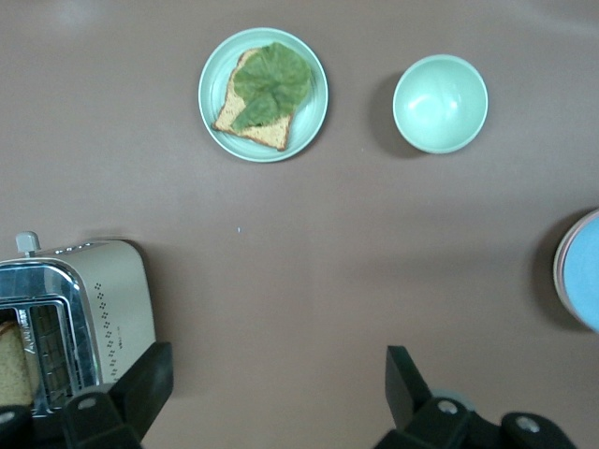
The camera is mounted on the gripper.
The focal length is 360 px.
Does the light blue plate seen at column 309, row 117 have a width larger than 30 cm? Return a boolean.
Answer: false
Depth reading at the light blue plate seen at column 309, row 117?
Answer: 56.8 cm
